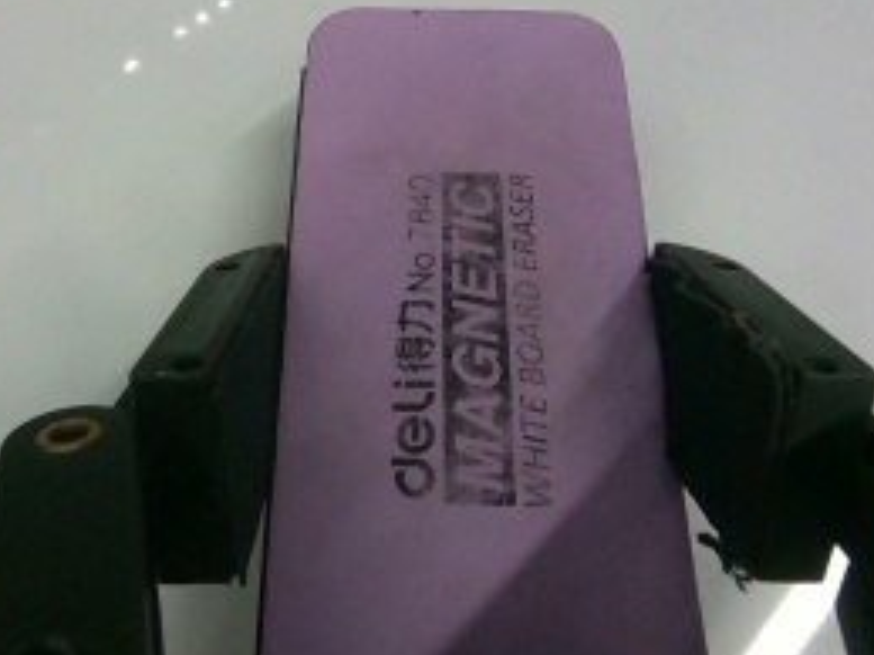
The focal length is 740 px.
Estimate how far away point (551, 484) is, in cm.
8.0
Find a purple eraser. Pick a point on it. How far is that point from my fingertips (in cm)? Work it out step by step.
Where the fingertips would meet: at (460, 326), depth ≈ 11.4 cm
Purple eraser: at (480, 548), depth ≈ 7.7 cm
Forward = object depth - fingertip depth = 7.7 - 11.4 = -3.7 cm
Right of the fingertips ≈ -0.1 cm
Down from the fingertips ≈ 2.1 cm
Distance = √(forward² + right² + down²) = √((-3.7)² + (-0.1)² + 2.1²) = 4.3 cm
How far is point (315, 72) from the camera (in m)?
0.10
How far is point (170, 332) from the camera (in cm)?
7.6
